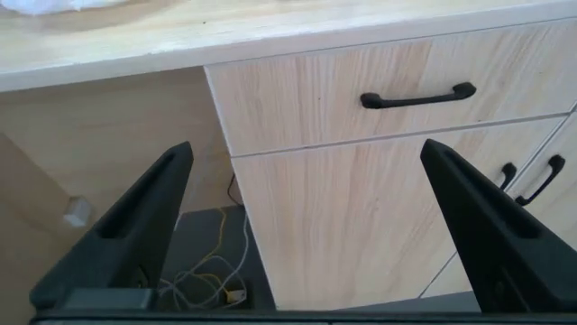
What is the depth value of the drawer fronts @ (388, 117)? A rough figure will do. The depth is 0.36 m.
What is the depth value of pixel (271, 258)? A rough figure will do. The depth is 0.64 m.
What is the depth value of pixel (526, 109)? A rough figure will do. The depth is 0.39 m.
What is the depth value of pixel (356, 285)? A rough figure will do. The depth is 0.86 m.
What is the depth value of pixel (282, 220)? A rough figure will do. The depth is 0.53 m.
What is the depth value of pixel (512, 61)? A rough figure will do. The depth is 0.32 m.
